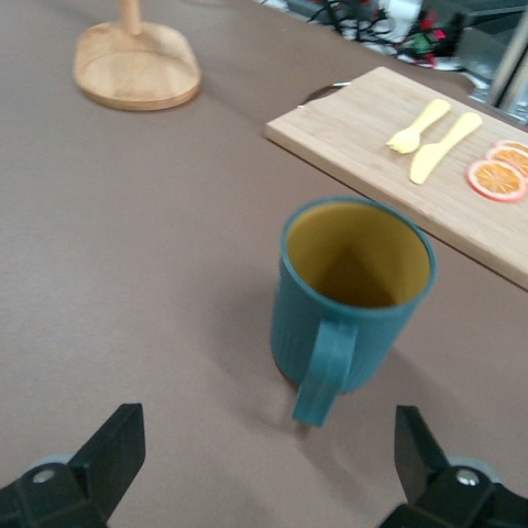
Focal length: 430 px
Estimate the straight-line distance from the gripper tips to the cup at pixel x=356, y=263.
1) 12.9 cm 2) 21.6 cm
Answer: 1) 12.9 cm
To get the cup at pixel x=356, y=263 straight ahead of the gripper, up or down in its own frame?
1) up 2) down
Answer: 1) up
